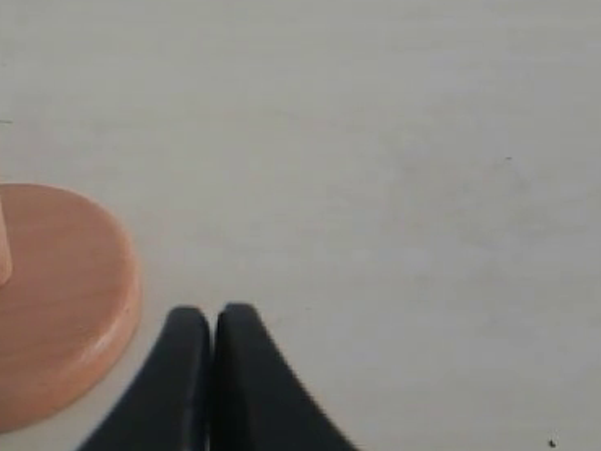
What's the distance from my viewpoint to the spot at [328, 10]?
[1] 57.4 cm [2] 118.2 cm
[1] 57.4 cm
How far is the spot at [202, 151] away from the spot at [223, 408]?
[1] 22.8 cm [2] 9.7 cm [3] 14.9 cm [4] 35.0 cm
[4] 35.0 cm
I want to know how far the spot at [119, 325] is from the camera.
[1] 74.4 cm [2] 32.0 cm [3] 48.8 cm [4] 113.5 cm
[2] 32.0 cm
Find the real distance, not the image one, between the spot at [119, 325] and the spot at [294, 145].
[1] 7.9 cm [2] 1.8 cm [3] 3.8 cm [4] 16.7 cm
[4] 16.7 cm
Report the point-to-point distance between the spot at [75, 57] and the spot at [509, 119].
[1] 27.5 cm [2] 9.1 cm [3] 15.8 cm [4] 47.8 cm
[1] 27.5 cm
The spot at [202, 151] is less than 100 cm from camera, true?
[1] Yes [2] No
[1] Yes
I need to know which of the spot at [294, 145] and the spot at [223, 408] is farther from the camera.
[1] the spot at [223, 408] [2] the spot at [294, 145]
[2] the spot at [294, 145]
